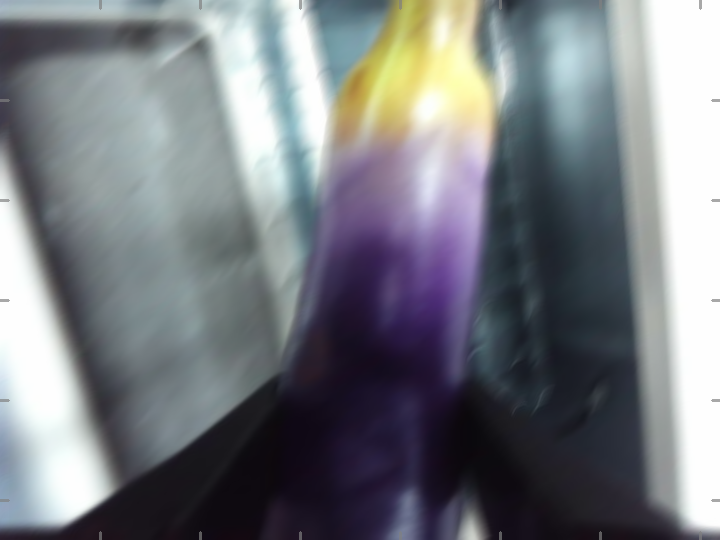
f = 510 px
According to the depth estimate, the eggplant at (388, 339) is 4 inches from the camera.
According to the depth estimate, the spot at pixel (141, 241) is 9 inches from the camera.
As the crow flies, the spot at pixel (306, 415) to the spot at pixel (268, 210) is 8 inches.
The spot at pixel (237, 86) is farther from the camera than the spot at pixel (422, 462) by 7 inches.
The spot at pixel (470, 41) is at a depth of 4 inches.
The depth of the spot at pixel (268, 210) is 11 inches.
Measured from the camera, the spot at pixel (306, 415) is 4 inches away.
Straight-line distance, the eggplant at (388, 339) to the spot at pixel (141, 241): 7 inches.
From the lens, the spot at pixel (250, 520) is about 4 inches away.
